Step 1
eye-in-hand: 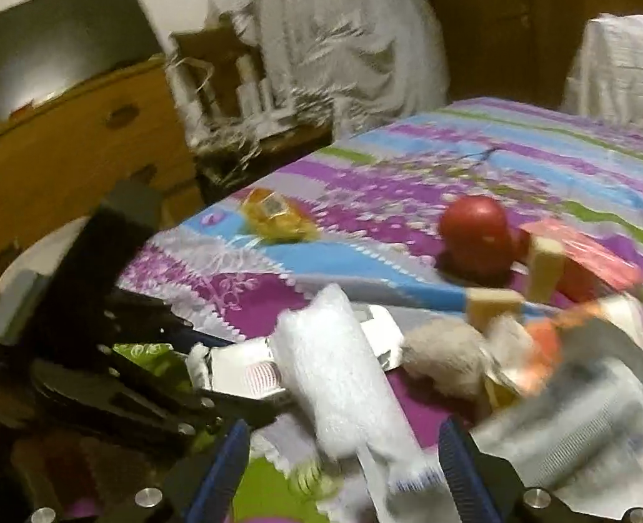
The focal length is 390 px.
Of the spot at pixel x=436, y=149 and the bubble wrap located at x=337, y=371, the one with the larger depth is the spot at pixel x=436, y=149.
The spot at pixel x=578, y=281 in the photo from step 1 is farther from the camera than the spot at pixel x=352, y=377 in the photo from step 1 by 8 cm.
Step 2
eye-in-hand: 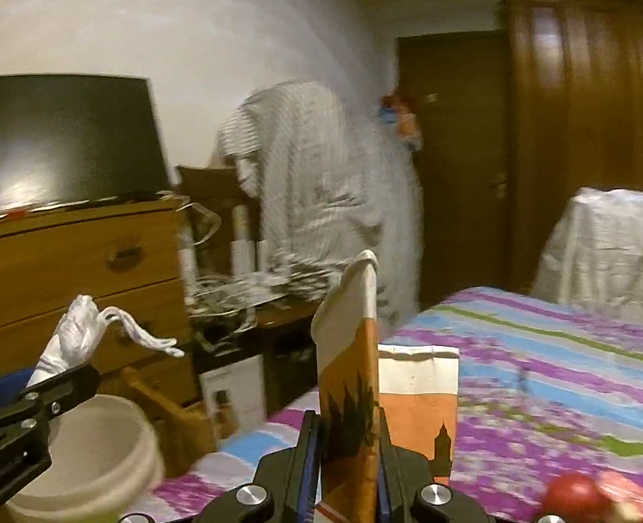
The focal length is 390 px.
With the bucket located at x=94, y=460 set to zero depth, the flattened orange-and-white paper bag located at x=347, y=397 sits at -38 cm.
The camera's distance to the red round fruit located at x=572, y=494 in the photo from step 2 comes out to 26 cm.
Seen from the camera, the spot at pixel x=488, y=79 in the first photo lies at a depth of 225 cm.
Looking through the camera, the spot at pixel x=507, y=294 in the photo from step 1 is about 24 cm away.
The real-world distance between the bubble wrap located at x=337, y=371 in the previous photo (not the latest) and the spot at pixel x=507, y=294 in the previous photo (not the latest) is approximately 13 cm.
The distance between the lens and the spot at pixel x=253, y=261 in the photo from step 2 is 156 cm.
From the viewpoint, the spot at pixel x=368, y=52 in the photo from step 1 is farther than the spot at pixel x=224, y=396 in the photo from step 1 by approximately 127 cm.
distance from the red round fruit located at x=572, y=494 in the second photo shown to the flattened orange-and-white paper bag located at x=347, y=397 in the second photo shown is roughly 34 cm
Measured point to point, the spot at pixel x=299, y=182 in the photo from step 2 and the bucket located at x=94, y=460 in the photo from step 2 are 125 cm apart.
